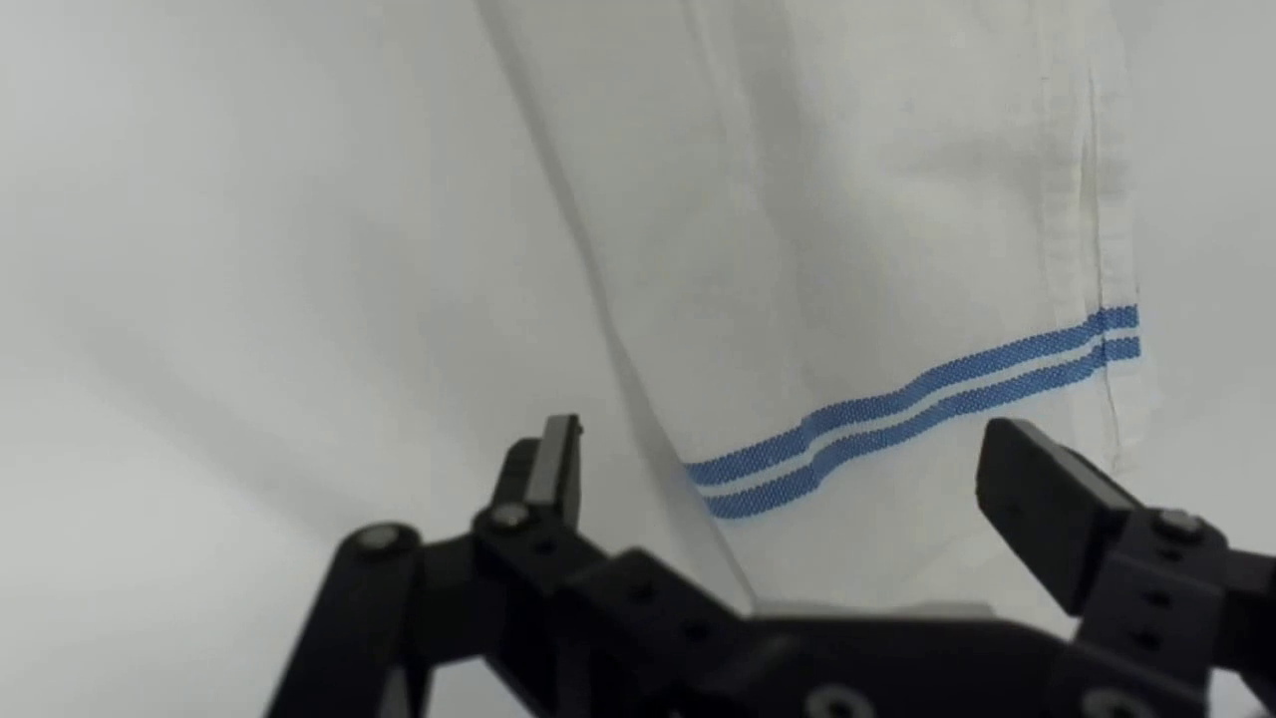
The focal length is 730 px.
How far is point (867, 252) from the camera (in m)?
0.284
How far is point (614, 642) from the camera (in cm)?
8.9
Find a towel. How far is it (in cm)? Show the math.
Pixel: (897, 199)
Edges: (609, 314), (1137, 314)
Span in pixels = 1137 - 609 = 528 px
Physical span ≈ 21.7 cm
Depth = focal length · physical span / span in pixels = 730 · 21.7 / 528 = 30.0 cm
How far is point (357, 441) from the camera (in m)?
0.284
